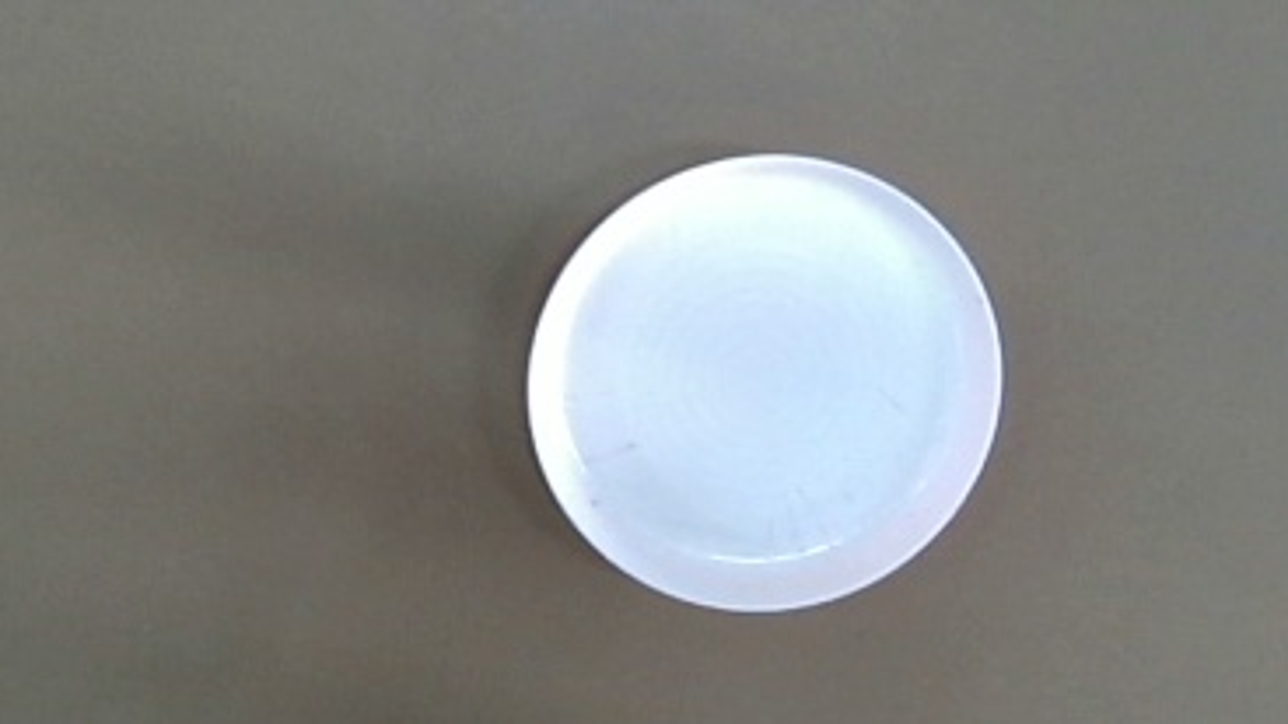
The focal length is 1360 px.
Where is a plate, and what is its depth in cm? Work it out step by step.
Location: (764, 358)
Edges: (530, 382), (999, 382)
Size in pixels = 999 - 530 = 469 px
Real size ~ 18.3 cm
Depth = focal length * real size / size in pixels = 1360 * 18.3 / 469 = 53.1 cm
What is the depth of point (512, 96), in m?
0.523
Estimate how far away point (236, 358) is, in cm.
54.6
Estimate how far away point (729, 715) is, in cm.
57.9
